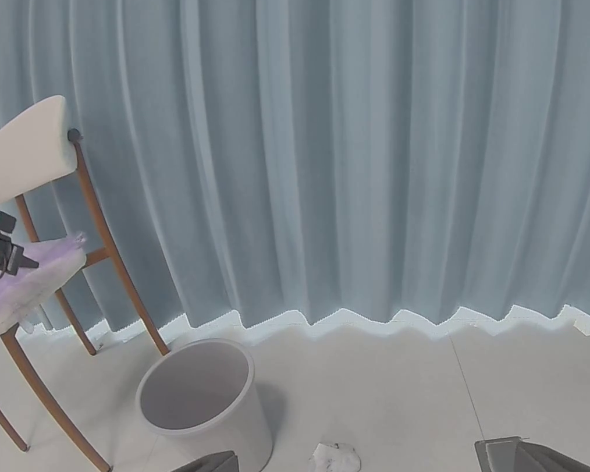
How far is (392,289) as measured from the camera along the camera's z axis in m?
0.847

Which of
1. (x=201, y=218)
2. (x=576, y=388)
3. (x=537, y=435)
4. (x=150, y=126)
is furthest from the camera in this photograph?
(x=201, y=218)

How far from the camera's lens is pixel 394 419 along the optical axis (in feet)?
1.900

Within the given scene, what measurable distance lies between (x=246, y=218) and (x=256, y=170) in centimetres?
13.3

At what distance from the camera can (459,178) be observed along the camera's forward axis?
2.186 feet

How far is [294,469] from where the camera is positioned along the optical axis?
0.519 m

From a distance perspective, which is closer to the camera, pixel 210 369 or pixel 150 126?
pixel 210 369

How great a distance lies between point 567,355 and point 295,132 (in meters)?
0.984

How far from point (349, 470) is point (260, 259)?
63.1 cm

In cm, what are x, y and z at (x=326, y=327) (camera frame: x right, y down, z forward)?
(9.5, 29.5, 95.3)

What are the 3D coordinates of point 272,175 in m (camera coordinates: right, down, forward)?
(-0.064, -0.167, 0.868)

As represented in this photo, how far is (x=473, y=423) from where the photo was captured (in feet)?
1.668

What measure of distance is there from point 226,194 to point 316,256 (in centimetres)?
29.8

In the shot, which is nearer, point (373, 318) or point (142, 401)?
point (142, 401)

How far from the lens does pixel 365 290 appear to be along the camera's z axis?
0.891m

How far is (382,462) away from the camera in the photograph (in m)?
0.486

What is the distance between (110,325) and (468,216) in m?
1.266

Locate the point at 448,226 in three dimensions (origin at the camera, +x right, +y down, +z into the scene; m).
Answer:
(0.386, -0.038, 0.714)

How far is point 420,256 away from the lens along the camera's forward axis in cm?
81.1

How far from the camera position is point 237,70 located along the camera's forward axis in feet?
2.487

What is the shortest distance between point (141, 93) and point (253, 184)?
1.282 feet

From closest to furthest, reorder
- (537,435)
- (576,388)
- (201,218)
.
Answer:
(537,435) → (576,388) → (201,218)

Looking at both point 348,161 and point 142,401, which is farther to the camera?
point 348,161
